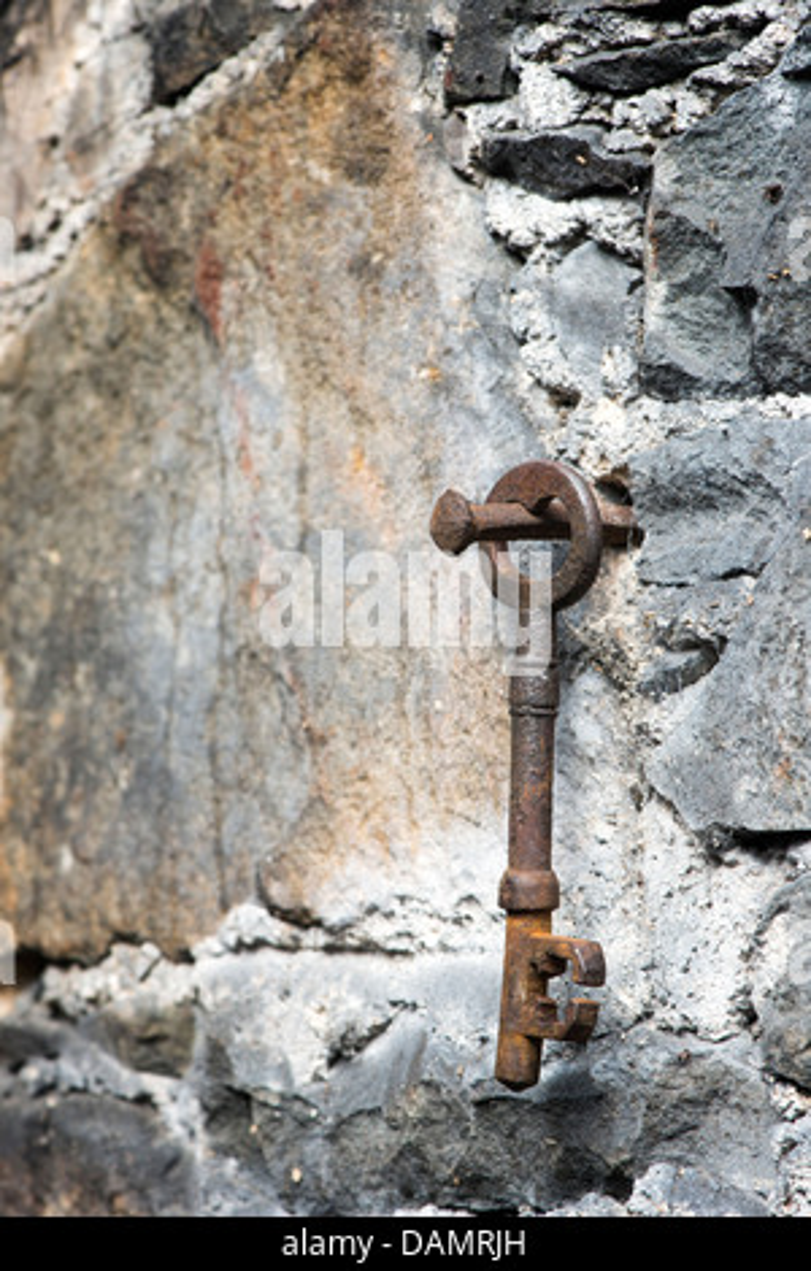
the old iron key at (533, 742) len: 0.148 metres
